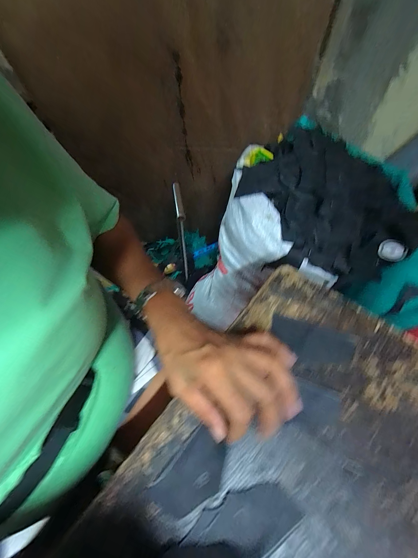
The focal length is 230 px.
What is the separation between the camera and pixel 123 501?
8.02 inches

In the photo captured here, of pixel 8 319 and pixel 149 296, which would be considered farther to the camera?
pixel 149 296

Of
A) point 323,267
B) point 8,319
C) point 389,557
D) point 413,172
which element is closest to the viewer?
point 8,319

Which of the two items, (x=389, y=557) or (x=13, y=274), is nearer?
(x=13, y=274)

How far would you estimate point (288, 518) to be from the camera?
19.5 cm

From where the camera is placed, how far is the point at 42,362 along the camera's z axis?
0.505 ft

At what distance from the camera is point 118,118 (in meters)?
0.72

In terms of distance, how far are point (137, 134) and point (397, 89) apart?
685mm

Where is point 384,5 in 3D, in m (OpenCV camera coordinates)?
(0.344, -0.536, 0.456)

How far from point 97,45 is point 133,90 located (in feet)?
0.36

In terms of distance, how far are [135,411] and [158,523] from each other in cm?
14.4

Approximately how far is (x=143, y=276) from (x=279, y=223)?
0.27m

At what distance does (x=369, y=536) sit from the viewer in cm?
18.9

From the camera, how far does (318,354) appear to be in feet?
0.83

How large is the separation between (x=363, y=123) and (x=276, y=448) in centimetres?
80.7

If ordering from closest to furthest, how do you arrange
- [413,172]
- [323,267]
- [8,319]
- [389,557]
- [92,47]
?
[8,319] → [389,557] → [323,267] → [413,172] → [92,47]

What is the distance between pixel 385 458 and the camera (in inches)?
8.28

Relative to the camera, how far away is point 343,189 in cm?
38.8

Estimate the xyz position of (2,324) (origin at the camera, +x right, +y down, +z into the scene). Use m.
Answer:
(-0.127, 0.028, 0.143)

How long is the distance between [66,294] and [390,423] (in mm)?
309

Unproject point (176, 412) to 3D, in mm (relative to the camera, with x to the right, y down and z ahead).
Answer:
(-33, 134, 233)

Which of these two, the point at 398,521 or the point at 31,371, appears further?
the point at 398,521

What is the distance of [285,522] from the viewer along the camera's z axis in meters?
0.19
